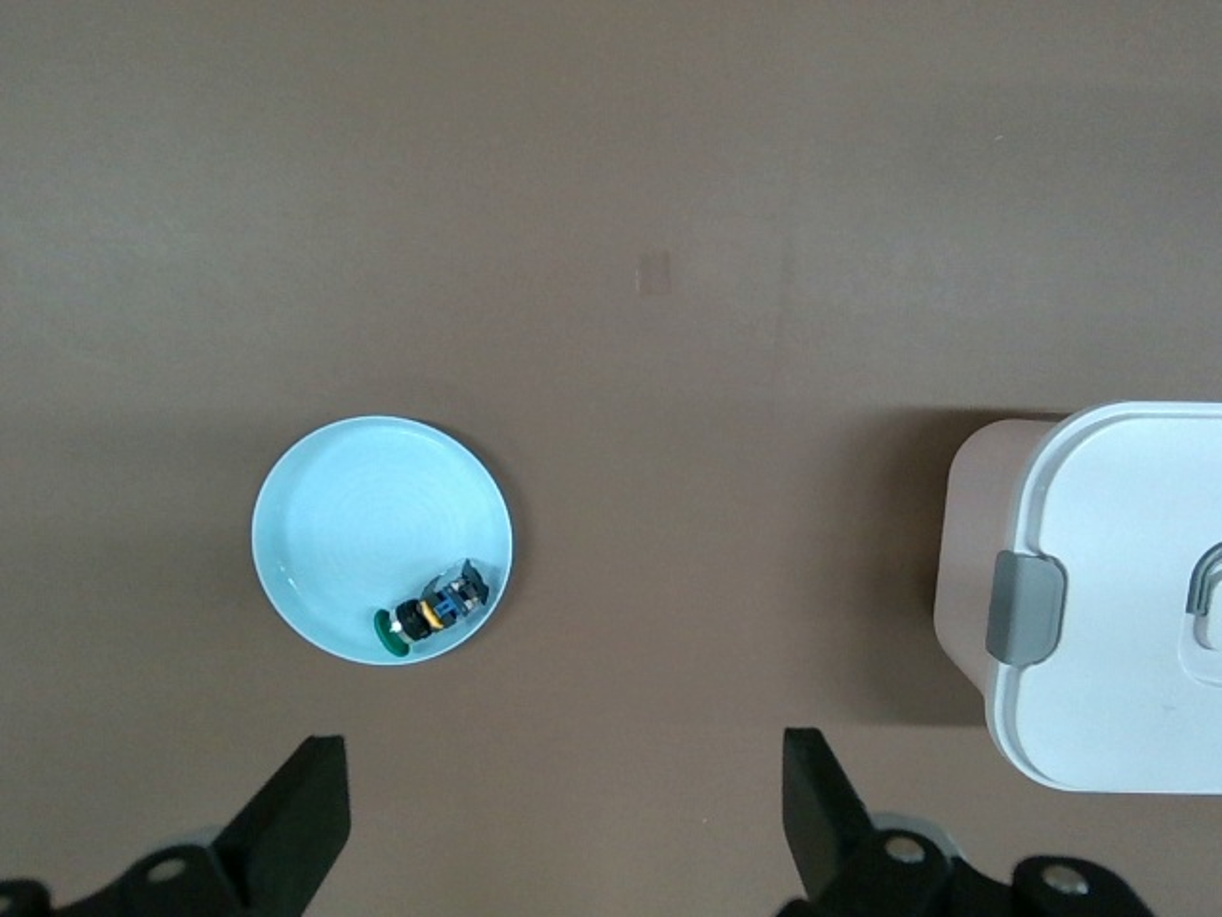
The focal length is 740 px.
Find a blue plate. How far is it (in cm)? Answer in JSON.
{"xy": [375, 501], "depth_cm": 53.9}
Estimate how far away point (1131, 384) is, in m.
0.550
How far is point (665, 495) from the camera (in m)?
0.549
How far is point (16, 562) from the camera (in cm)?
53.6
